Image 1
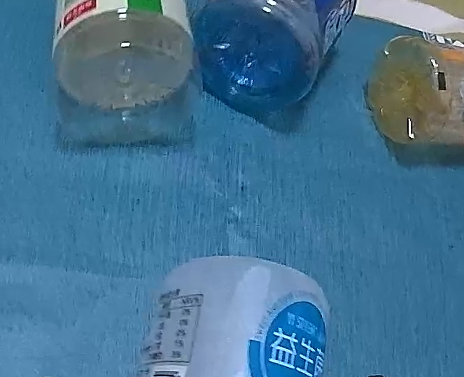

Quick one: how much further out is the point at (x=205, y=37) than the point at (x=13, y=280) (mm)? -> About 48 millimeters
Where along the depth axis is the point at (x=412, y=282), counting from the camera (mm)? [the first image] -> About 242 millimeters
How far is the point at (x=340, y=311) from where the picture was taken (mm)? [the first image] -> About 223 millimeters
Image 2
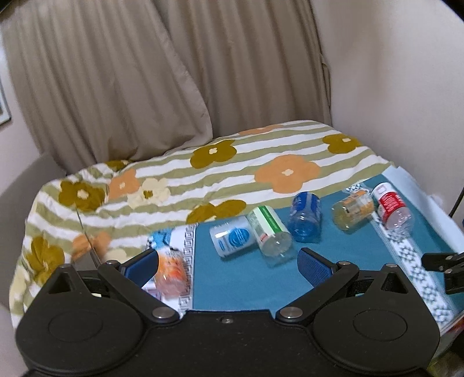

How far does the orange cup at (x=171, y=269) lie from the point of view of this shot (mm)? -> About 353 millimeters
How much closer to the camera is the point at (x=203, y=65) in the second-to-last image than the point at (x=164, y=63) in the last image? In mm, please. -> 801 millimeters
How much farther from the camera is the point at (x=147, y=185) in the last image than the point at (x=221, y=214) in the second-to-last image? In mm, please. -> 869 millimeters
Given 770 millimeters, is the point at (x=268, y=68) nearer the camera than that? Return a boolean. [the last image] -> False
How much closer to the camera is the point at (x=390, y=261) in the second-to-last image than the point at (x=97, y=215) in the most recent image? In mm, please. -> 733 millimeters
